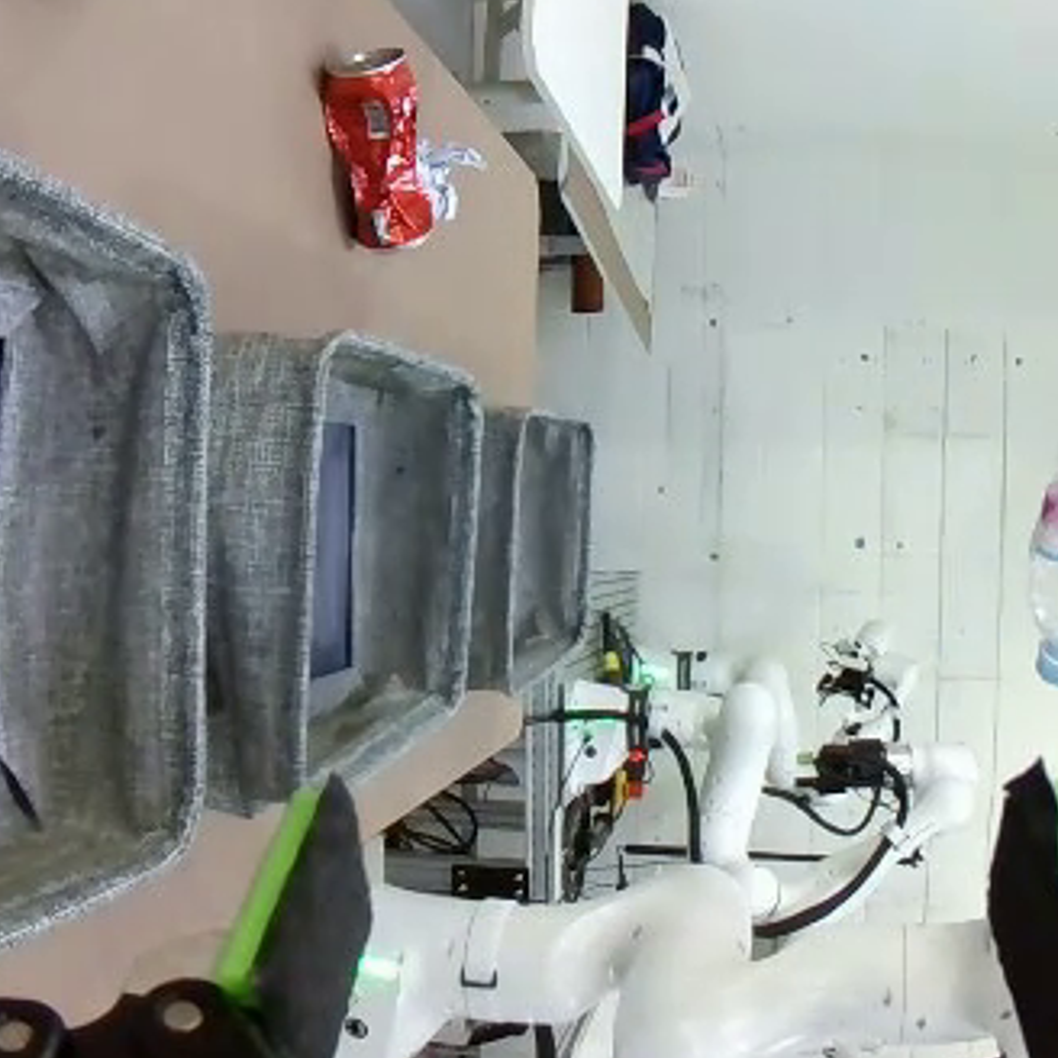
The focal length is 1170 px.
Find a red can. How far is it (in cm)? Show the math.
Position in the image: (369, 88)
Edge pixels: (340, 155), (417, 144)
Apparent span = √((417 − 340)² + (155 − 144)²) = 78 px
Actual span ≈ 4.9 cm
Depth = focal length × actual span ÷ apparent span = 1170 × 4.9 ÷ 78 = 73.5 cm
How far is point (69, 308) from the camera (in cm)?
40.1
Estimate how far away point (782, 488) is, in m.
3.45
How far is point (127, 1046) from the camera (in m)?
0.09
